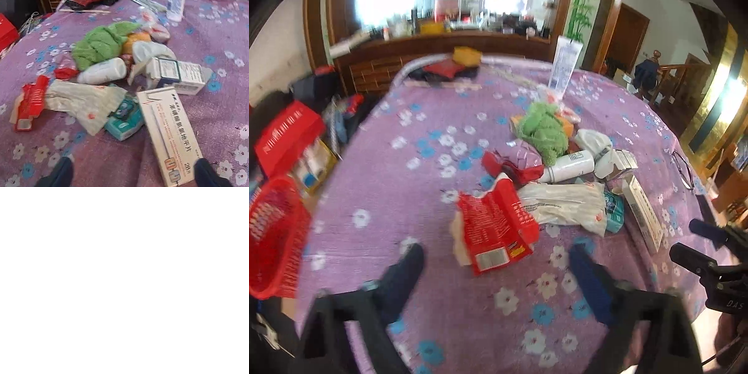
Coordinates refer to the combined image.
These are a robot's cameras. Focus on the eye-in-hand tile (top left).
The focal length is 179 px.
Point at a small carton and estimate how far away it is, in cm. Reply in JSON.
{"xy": [180, 75], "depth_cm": 22.8}
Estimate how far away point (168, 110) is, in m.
0.201
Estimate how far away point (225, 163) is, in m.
0.194
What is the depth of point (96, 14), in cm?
46.6
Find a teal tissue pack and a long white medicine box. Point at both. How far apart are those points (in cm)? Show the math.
Teal tissue pack: at (127, 118), depth ≈ 21.9 cm
Long white medicine box: at (169, 134), depth ≈ 19.1 cm
Gap in the image plane ≈ 5.0 cm
Depth gap = 21.9 - 19.1 = 2.8 cm
Total distance = √(gap in the image plane² + depth gap²) = √(5.0² + 2.8²) = 5.7 cm
